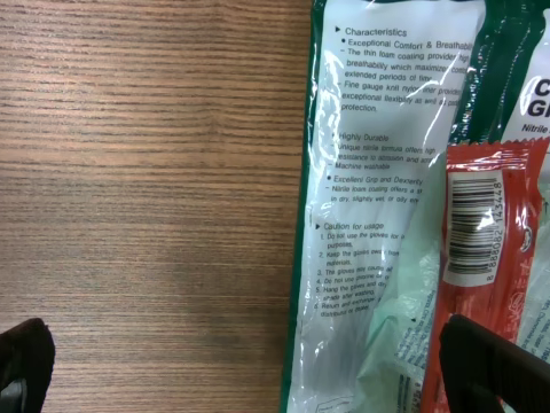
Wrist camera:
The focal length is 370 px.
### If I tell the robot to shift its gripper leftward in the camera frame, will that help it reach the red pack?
No

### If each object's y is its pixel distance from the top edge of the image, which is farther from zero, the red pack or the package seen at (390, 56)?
The red pack

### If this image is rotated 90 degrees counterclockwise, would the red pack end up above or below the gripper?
Above

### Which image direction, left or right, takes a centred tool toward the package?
Right

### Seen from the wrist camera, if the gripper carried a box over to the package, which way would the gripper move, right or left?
Right

